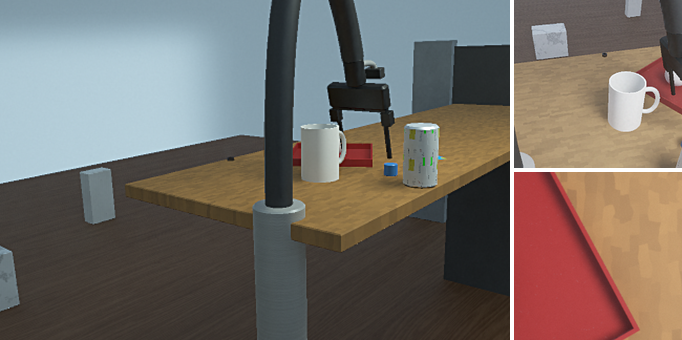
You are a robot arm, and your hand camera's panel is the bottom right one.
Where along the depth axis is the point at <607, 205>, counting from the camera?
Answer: About 220 millimeters
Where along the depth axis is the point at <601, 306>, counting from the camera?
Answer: About 197 millimeters
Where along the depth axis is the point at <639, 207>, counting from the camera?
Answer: About 215 millimeters
